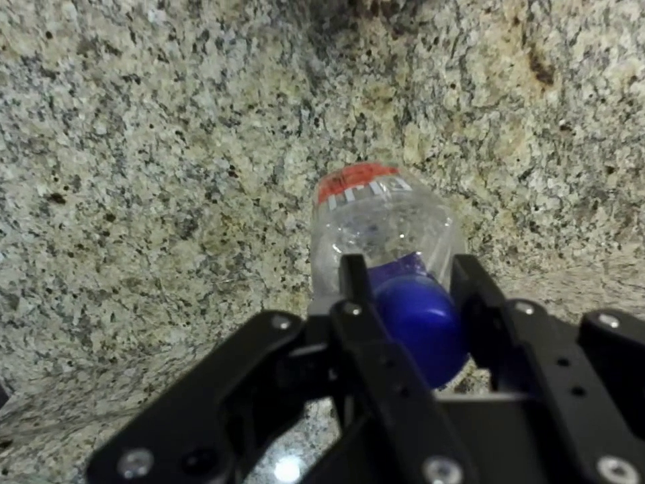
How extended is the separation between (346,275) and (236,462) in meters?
0.073

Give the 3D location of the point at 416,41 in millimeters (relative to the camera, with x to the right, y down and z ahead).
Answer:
(67, -142, 348)

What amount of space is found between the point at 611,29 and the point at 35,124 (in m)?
0.421

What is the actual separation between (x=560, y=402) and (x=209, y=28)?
33.4cm

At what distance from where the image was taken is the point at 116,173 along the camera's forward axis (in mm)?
383

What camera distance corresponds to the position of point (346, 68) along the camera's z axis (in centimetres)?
35.5

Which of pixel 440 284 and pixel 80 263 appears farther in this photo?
pixel 80 263

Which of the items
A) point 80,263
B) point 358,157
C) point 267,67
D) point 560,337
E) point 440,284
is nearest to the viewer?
point 560,337

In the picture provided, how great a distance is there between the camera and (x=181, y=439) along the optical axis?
8.5cm

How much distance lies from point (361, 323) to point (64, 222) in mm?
352

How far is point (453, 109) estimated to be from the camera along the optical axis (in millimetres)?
367

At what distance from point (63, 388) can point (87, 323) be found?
0.196 feet

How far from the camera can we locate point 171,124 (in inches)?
14.52

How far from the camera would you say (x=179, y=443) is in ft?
0.276

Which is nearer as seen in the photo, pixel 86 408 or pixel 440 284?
pixel 440 284

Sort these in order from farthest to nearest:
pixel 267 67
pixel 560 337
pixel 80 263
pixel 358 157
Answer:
pixel 80 263, pixel 358 157, pixel 267 67, pixel 560 337

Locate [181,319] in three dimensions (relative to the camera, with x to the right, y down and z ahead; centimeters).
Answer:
(-12.4, 6.8, 43.4)

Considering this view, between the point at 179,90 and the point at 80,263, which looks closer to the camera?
the point at 179,90

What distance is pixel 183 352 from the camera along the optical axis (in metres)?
0.440

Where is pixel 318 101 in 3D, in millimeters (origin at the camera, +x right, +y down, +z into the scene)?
(-3, -104, 364)

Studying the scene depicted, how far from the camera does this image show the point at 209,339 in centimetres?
44.3

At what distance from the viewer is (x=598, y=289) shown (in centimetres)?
38.2

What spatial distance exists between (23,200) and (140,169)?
9.9 cm
